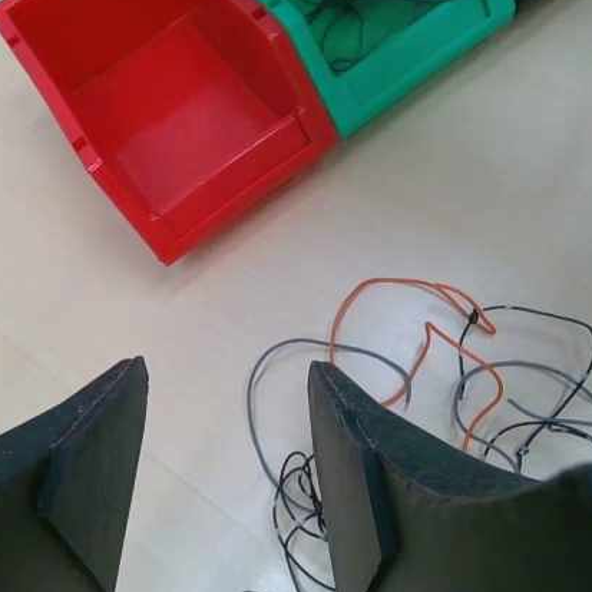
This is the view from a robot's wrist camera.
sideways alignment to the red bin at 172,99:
left: 0.043 metres
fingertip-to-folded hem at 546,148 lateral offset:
not in view
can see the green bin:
yes
